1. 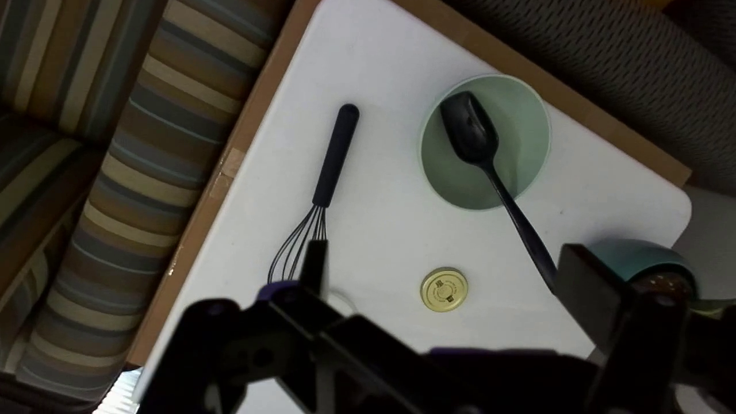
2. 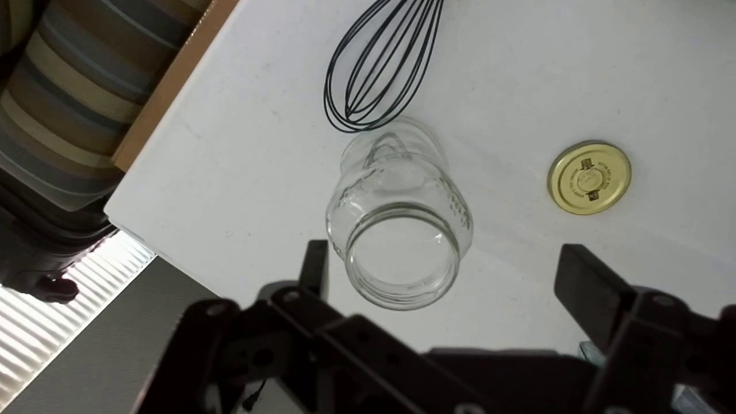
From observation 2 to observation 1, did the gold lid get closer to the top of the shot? no
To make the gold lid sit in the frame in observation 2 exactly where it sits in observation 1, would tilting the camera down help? no
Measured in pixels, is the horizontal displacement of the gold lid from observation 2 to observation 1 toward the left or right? left
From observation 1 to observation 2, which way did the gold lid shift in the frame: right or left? right
